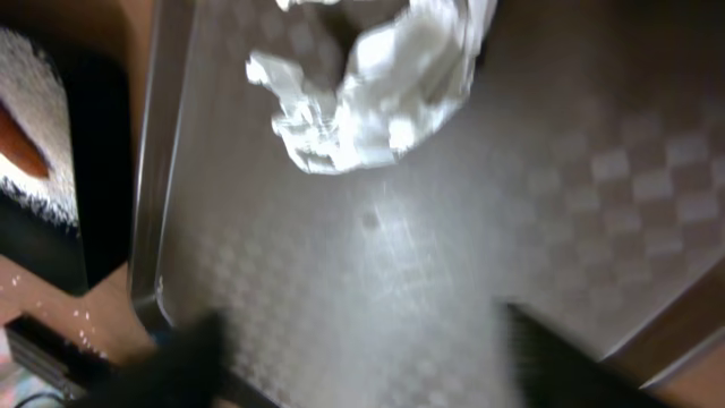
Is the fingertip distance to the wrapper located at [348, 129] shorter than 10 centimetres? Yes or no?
Yes.
